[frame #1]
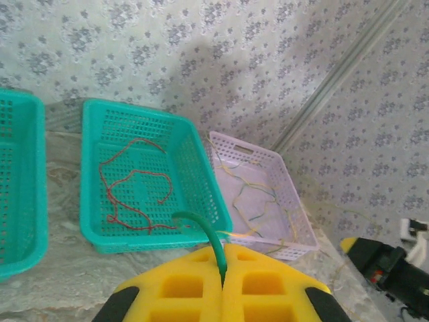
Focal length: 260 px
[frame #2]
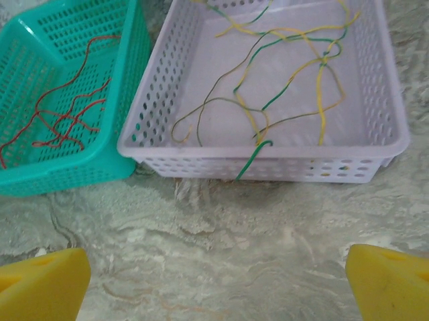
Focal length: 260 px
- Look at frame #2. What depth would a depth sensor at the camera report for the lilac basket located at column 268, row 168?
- 25.0 centimeters
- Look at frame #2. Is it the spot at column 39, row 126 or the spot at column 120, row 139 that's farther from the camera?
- the spot at column 39, row 126
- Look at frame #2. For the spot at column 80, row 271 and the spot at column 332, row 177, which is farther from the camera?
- the spot at column 332, row 177
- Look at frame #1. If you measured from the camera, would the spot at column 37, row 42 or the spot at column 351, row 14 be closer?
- the spot at column 37, row 42
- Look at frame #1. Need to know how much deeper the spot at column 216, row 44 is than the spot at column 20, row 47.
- 15.1 centimeters
